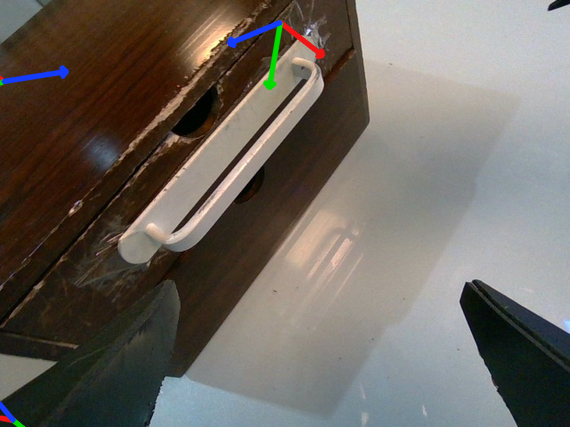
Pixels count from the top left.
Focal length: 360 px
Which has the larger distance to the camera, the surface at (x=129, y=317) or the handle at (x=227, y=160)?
handle at (x=227, y=160)
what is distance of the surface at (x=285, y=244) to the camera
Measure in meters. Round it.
0.39
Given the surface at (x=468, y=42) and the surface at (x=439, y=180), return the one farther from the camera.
surface at (x=468, y=42)
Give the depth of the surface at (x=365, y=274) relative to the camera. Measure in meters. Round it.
0.35
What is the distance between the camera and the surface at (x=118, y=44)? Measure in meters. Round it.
0.26
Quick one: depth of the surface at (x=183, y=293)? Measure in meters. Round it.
0.28
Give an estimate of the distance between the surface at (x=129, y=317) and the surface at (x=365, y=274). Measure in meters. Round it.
0.29
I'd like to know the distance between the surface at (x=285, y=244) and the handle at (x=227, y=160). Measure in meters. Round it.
0.16
